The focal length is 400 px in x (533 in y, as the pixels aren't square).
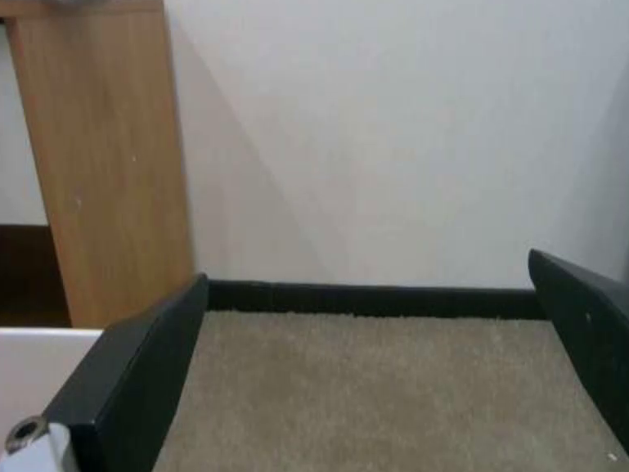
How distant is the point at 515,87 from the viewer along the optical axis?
2.225 ft

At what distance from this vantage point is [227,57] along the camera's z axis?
2.305ft

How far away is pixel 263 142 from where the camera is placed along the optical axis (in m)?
0.746

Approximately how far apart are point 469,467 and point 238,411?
0.378m

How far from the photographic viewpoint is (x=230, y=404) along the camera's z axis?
0.697 metres

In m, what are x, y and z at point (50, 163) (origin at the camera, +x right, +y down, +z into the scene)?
(-0.270, -0.056, 0.421)

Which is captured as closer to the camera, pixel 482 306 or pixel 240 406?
pixel 240 406

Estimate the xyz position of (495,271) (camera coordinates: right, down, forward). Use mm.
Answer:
(370, 55, 794)

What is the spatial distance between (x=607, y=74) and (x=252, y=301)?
29.34 inches

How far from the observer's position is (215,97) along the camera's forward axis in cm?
72.6

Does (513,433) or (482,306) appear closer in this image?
(513,433)

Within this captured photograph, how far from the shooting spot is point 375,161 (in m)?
0.741

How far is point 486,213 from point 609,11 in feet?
1.051

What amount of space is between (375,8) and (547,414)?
0.588 metres

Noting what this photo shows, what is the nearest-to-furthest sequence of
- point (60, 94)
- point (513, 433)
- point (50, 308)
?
point (60, 94), point (513, 433), point (50, 308)

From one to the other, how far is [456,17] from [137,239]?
0.573m

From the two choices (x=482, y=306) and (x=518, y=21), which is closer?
(x=518, y=21)

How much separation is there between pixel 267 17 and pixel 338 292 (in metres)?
0.419

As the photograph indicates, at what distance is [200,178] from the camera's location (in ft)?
2.558

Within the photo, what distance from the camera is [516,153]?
0.715m

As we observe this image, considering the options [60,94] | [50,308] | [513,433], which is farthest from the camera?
[50,308]

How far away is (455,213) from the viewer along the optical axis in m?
0.762

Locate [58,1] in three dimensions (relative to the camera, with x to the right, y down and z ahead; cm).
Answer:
(-25.2, -17.4, 40.5)
